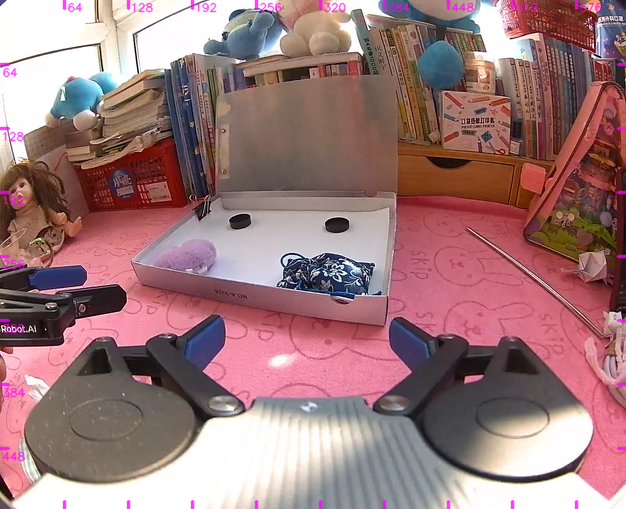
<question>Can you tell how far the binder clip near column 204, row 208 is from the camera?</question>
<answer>It's roughly 17.2 inches from the lens.</answer>
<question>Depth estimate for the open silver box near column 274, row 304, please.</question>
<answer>Around 10.3 inches.</answer>
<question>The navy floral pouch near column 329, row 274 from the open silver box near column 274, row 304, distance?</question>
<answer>Somewhere around 2.2 inches.</answer>
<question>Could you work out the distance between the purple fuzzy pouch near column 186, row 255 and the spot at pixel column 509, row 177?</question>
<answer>I get 19.0 inches.</answer>
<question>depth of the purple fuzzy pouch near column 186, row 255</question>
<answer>Somewhere near 12.1 inches.</answer>
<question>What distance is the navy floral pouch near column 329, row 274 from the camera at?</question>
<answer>That's 10.1 inches.</answer>
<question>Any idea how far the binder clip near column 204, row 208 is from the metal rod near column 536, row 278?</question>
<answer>I get 18.6 inches.</answer>
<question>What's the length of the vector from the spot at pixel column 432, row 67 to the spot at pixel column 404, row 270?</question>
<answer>The distance is about 12.5 inches.</answer>
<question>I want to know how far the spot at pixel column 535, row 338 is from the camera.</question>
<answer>7.8 inches.</answer>
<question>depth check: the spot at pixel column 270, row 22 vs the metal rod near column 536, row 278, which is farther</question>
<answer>The spot at pixel column 270, row 22 is more distant.</answer>
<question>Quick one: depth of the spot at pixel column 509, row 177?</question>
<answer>The depth is 15.0 inches.</answer>
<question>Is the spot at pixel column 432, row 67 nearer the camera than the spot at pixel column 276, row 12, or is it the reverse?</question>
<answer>The spot at pixel column 432, row 67 is the nearer one.</answer>
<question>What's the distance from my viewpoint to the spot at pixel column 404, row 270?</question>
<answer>I'd say 12.1 inches.</answer>
